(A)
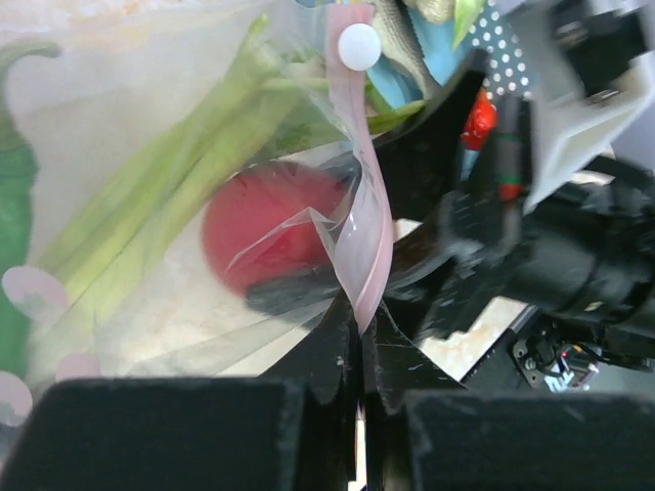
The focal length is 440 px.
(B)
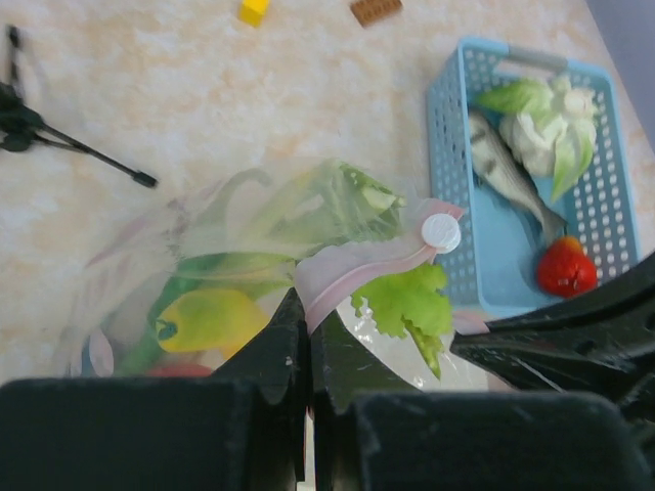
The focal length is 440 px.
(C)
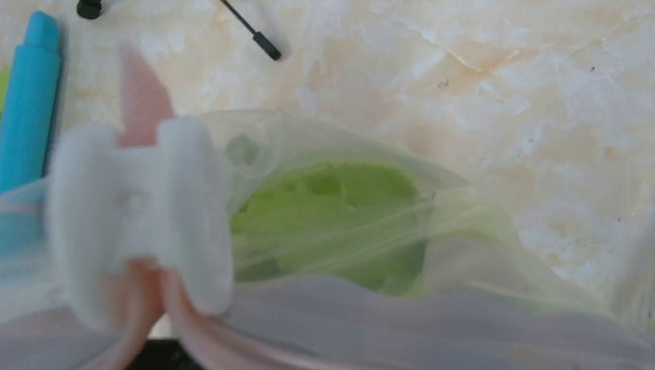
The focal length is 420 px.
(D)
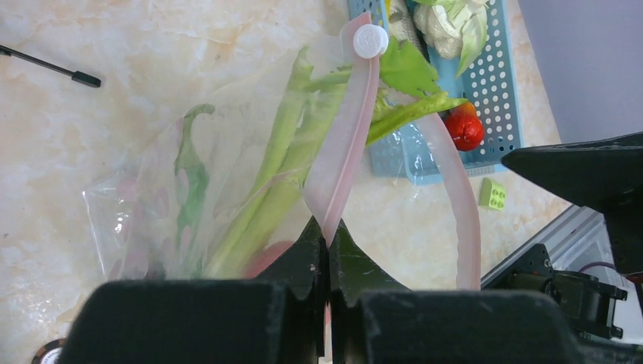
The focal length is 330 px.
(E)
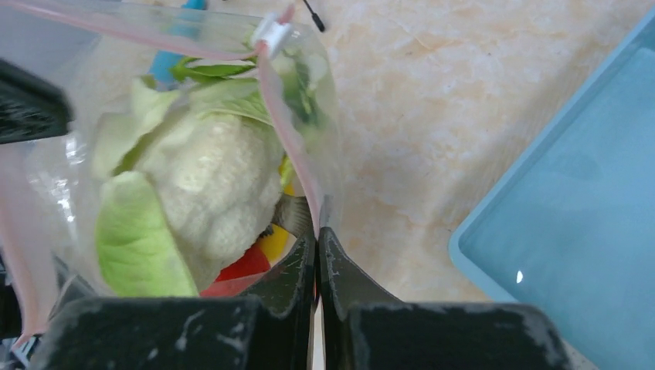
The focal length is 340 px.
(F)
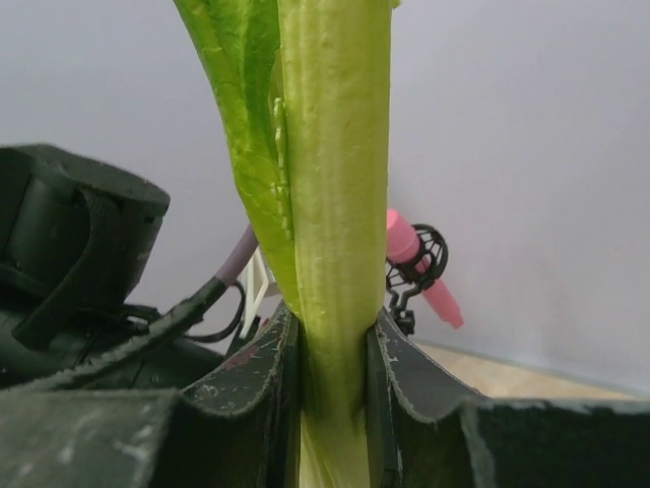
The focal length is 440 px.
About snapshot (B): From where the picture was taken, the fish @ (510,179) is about 52.0 centimetres away.
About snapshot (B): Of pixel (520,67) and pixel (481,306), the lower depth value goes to pixel (481,306).
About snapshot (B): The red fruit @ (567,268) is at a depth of 50.5 centimetres.
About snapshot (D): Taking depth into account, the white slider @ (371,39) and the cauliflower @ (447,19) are 32.9 centimetres apart.
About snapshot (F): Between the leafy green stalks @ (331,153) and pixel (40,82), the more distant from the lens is pixel (40,82).
